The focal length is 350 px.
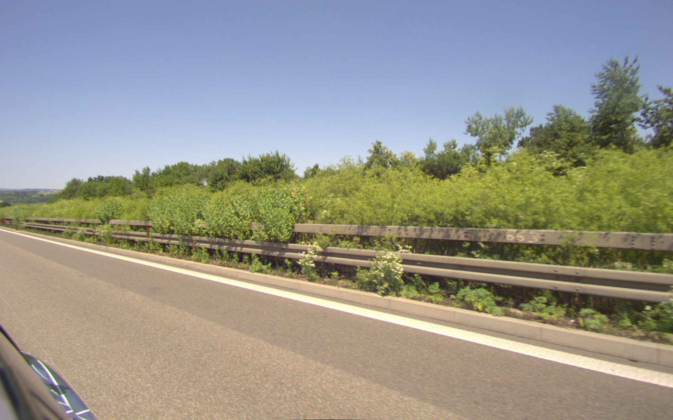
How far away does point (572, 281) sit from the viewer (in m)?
4.24

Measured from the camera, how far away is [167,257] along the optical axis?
11.1 m

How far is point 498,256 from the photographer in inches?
198

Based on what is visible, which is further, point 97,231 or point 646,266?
point 97,231

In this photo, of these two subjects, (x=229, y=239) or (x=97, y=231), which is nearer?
(x=229, y=239)

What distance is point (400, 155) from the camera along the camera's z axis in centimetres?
3997

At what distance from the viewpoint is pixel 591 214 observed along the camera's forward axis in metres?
4.46

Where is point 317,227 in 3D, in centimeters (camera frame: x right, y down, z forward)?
(-30, 38, 723)

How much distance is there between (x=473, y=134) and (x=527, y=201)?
3061 cm

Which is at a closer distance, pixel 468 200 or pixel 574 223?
pixel 574 223

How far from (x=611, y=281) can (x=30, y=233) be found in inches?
1366

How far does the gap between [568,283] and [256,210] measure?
256 inches

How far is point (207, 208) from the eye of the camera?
408 inches

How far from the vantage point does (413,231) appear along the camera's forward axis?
579cm

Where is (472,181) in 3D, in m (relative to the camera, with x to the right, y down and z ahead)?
(2.71, -0.51, 6.69)

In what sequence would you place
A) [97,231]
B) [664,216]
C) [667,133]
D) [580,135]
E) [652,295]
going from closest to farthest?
1. [652,295]
2. [664,216]
3. [97,231]
4. [667,133]
5. [580,135]

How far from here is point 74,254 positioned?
1325cm

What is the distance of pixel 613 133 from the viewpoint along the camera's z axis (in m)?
24.6

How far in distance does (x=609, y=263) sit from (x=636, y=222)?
692 mm

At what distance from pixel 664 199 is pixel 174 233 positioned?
37.1ft

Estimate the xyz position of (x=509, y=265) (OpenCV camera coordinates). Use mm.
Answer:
(2384, 737, 4673)

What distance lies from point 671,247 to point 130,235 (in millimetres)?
15154

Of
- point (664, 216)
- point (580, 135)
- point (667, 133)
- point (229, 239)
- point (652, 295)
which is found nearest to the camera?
point (652, 295)
